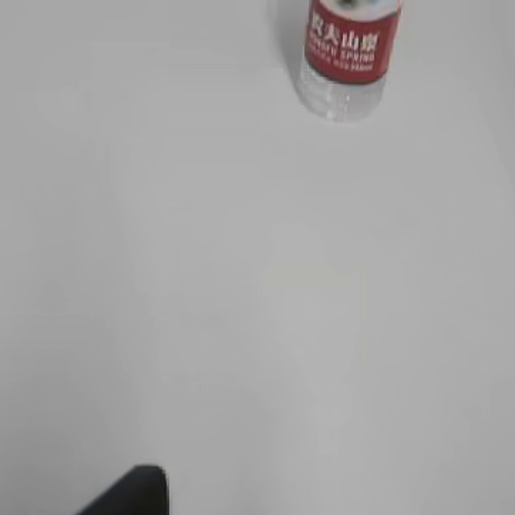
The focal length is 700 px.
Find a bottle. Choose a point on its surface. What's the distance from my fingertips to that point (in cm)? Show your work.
Where the fingertips would meet: pixel (364, 502), depth ≈ 12.0 cm
Bottle: pixel (349, 39), depth ≈ 45.2 cm
Forward = object depth − fingertip depth = 45.2 − 12.0 = 33.2 cm
Right of the fingertips ≈ -0.4 cm
Down from the fingertips ≈ -21.1 cm
Distance = √(forward² + right² + down²) = √(33.2² + (-0.4)² + (-21.1)²) = 39.3 cm
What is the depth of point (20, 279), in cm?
39.5
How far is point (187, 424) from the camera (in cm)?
36.0
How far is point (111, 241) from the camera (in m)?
0.419
